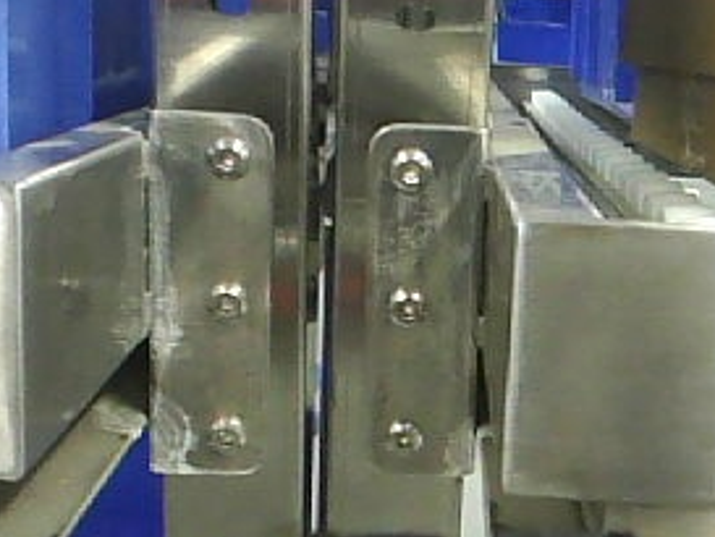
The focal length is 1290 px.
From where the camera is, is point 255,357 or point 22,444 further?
point 255,357

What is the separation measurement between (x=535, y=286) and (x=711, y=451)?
0.188ft

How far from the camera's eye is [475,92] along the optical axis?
1.347 feet

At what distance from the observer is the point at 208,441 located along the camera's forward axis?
45.2cm

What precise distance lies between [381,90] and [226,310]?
8.7 cm

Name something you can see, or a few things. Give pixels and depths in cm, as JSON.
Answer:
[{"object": "uprights", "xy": [388, 72], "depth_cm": 41.0}]

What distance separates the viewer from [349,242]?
42.2 cm

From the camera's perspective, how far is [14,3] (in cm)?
39.0

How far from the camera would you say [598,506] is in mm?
310

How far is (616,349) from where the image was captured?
304 mm

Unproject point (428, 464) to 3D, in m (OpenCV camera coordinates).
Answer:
(0.025, 0.069, 0.452)

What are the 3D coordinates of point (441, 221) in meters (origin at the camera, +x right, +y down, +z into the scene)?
(0.027, -0.015, 0.415)

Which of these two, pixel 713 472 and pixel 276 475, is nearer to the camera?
pixel 713 472

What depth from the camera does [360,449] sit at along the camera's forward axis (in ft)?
1.477

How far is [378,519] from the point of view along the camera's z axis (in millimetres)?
469

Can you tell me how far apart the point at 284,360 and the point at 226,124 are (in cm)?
8.4

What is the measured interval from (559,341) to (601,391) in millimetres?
15

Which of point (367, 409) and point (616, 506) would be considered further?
point (367, 409)
